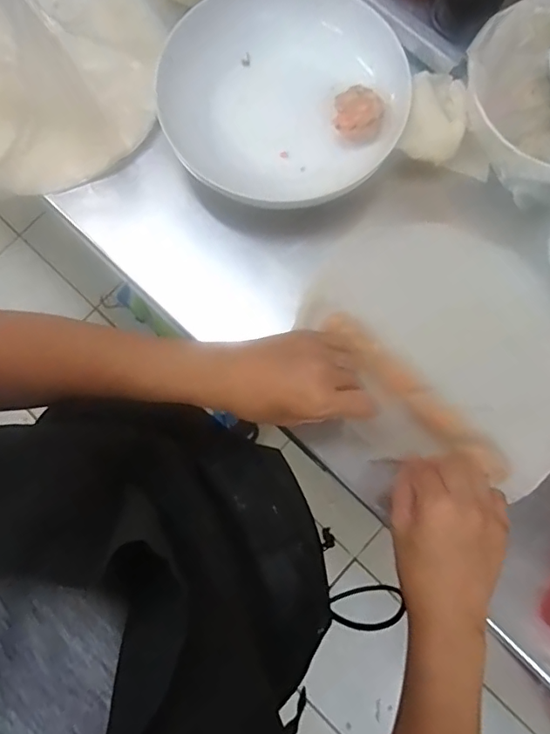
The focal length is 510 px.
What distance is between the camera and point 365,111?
0.435 meters

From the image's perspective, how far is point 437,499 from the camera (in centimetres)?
35.3

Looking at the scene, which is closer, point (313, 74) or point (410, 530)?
point (410, 530)

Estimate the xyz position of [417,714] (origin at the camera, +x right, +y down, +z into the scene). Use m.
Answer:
(0.087, 0.212, 0.326)

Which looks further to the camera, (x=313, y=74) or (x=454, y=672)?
(x=313, y=74)

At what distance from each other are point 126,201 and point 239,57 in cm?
17.7

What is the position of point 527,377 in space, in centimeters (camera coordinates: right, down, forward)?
(22.0, 0.8, 44.8)

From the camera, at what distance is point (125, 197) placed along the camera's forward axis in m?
0.471

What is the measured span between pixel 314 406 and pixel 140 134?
0.318m

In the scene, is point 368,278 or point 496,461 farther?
point 368,278

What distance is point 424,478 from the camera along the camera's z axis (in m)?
0.370

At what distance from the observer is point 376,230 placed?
46.3cm

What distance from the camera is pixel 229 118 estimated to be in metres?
0.470

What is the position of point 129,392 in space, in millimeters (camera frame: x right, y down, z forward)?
(-101, 17, 350)

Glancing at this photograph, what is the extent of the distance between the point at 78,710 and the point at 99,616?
0.119ft

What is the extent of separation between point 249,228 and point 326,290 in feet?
0.306

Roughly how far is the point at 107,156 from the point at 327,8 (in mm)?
249

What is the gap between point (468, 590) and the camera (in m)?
0.345

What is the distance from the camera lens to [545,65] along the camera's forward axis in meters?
0.412

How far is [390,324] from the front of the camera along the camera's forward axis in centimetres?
46.6

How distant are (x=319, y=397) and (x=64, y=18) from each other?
42.8cm

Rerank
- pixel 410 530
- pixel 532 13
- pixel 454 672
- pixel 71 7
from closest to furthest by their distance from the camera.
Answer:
1. pixel 454 672
2. pixel 410 530
3. pixel 532 13
4. pixel 71 7

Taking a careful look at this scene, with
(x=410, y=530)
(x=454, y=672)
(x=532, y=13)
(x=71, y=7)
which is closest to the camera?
(x=454, y=672)
